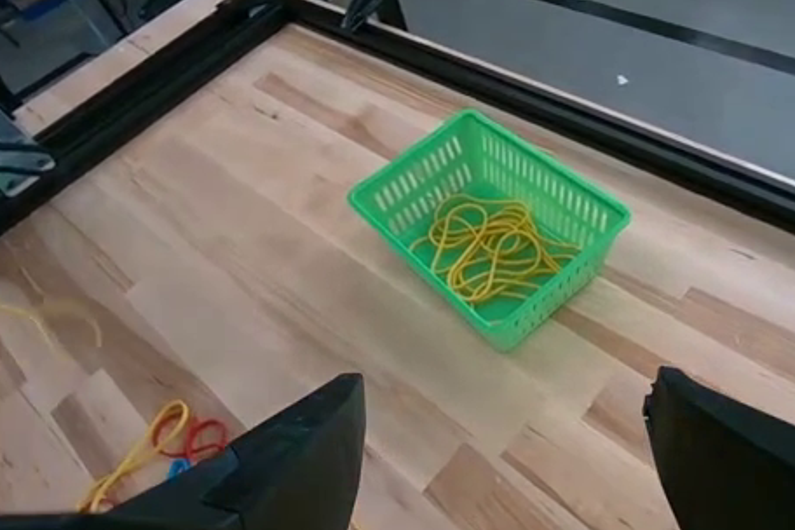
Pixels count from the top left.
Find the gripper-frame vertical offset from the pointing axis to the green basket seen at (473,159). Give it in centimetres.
0.5 up
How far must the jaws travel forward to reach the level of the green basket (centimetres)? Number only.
33.6
